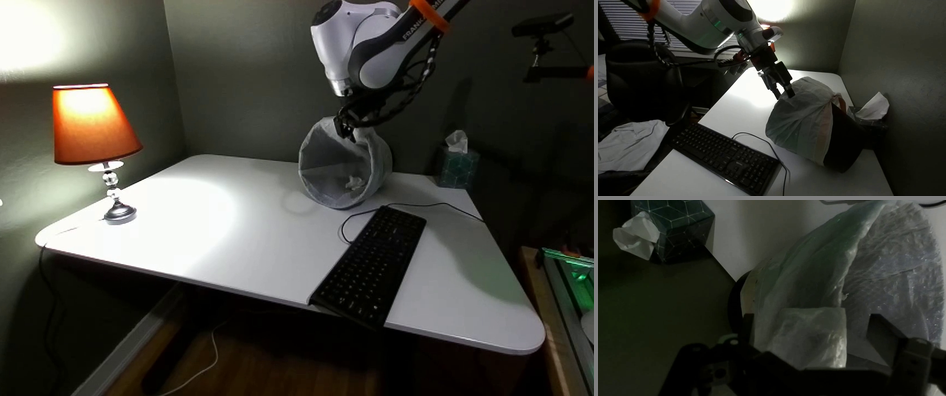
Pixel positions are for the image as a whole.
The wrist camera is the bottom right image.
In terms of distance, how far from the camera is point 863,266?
1.187 feet

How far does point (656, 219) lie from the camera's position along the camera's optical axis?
0.433m

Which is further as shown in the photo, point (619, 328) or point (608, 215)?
point (608, 215)

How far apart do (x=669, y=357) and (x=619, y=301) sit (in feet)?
0.521

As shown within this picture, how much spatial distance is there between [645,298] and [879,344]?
48.9 cm

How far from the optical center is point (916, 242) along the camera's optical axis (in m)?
0.295

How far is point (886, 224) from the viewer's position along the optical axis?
27.8cm

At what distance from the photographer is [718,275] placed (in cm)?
59.6

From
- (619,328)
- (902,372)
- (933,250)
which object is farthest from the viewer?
(619,328)

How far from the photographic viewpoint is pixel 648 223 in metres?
0.440

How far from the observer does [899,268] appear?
33.2 cm

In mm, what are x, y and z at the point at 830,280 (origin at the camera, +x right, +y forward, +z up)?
(47, 173, 14)

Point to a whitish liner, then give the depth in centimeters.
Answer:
(895, 270), 33.8 centimeters

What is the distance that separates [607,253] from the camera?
47.4 centimetres

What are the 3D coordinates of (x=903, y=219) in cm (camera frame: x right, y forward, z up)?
(16.1, 26.2, 9.6)

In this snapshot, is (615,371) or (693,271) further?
(693,271)

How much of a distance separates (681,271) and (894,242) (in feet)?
1.555

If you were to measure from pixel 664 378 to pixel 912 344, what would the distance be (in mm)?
457
